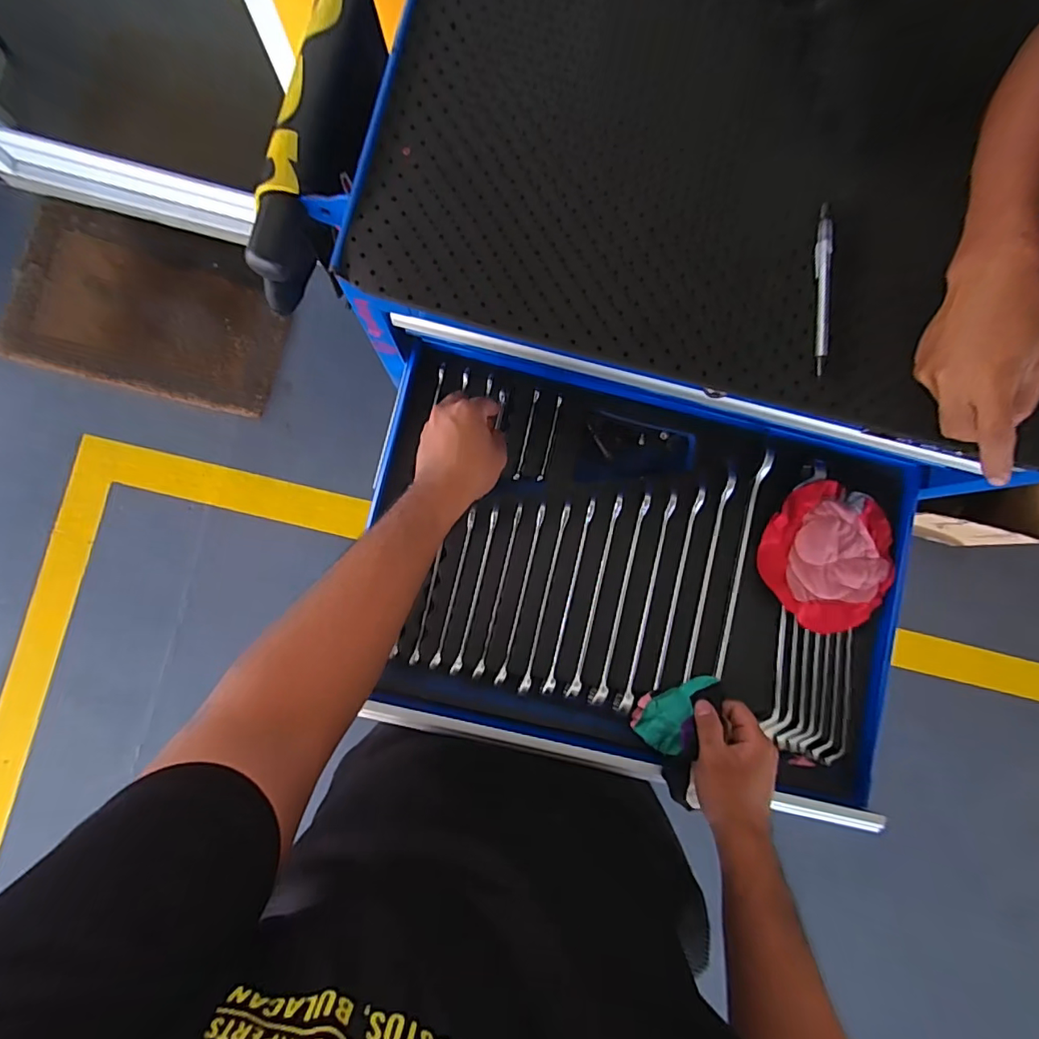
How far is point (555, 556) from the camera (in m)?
0.551
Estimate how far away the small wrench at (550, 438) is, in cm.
57.4
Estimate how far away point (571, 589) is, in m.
0.551
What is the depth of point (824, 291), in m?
0.428
